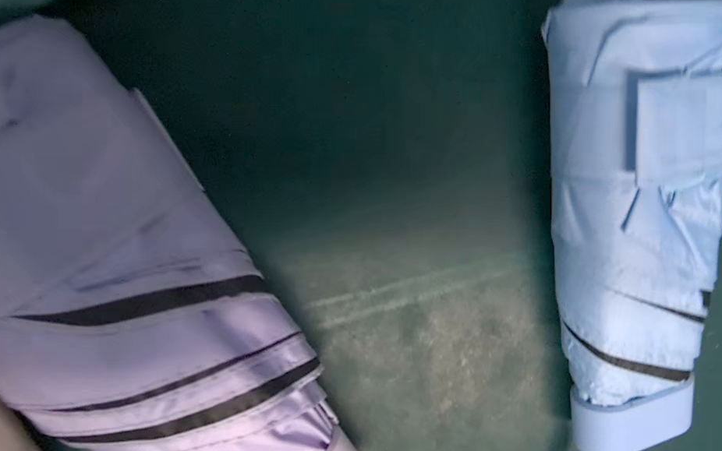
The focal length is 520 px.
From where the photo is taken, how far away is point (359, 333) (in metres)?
0.194

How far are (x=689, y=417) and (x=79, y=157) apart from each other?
21.4cm

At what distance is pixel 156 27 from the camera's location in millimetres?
170

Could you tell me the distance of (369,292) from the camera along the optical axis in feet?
0.626

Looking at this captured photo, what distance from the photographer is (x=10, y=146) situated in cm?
14.2

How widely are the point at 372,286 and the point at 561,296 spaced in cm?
6.8

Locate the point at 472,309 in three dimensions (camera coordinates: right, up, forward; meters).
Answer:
(0.043, -0.030, 0.195)

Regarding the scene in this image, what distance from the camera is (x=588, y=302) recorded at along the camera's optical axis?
165 millimetres

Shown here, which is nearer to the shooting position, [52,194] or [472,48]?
[52,194]

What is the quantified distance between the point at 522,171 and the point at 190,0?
113mm

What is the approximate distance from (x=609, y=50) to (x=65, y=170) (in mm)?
142

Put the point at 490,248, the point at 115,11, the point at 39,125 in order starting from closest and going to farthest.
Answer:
the point at 39,125 < the point at 115,11 < the point at 490,248

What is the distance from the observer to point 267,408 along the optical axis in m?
0.164

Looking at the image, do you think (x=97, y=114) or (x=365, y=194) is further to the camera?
(x=365, y=194)

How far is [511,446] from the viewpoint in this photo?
210mm

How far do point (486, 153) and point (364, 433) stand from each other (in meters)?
0.109

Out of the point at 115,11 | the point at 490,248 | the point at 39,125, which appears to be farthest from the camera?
the point at 490,248

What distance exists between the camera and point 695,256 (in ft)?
0.521

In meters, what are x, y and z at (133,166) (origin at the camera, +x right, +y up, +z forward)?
(-0.053, 0.013, 0.151)

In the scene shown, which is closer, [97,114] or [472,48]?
[97,114]

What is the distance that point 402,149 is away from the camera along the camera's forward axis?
18.1 cm

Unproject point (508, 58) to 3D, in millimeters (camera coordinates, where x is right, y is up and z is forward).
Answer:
(52, 54, 176)

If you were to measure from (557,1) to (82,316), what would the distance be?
0.164 metres
